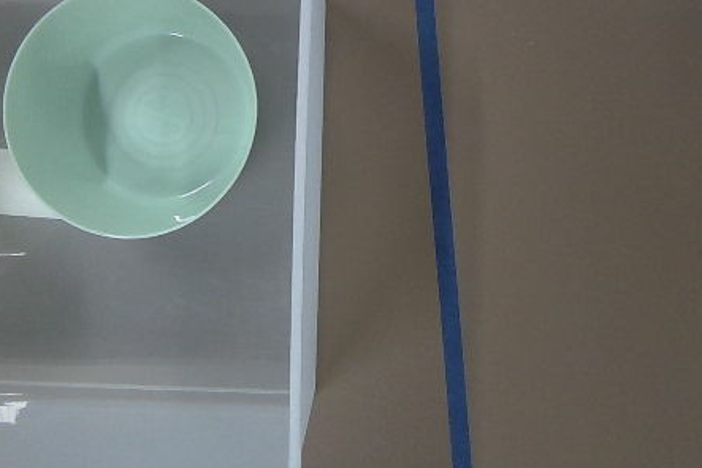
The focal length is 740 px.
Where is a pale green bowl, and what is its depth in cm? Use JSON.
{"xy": [130, 100], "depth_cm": 38.5}
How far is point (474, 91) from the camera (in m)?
0.383
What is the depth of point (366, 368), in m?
0.381
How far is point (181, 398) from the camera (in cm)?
38.0
